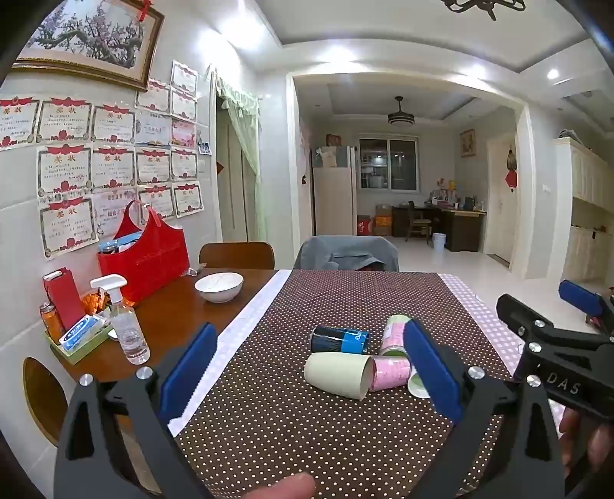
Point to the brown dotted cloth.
307,422
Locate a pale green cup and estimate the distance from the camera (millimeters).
340,374, 336 millimeters
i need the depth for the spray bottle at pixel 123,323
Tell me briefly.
Estimated at 388 millimeters.
